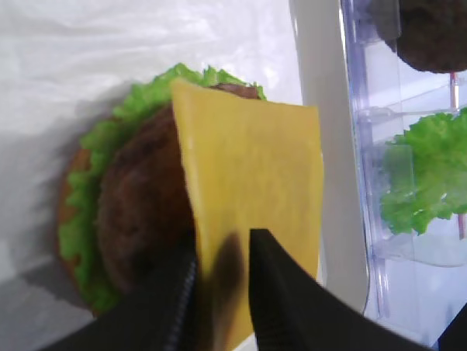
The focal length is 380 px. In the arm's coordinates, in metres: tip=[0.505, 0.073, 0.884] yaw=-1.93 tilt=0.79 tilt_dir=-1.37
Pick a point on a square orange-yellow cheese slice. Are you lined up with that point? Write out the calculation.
Square orange-yellow cheese slice: at (246, 170)
Going straight down, the gripper lands at: (227, 256)
Gap right in the image ≈ 0.005 m
Gap up in the image ≈ 0.026 m
Image right, in the arm's axes = (cos(yaw), sin(yaw)) = (cos(-1.93), sin(-1.93)) = (-0.352, -0.936)
Image up, in the arm's axes = (-sin(yaw), cos(yaw)) = (0.936, -0.352)
Move = gap right × image right + gap up × image up = 0.005 × (-0.352, -0.936) + 0.026 × (0.936, -0.352) = (0.023, -0.014) m
Target = tip + move = (0.505, 0.073) + (0.023, -0.014) = (0.528, 0.059) m
Distance to move = √(0.023² + (-0.014)²) = 0.027 m
Lined up (within 0.02 m)? 0.027 ≥ 0.02, so no
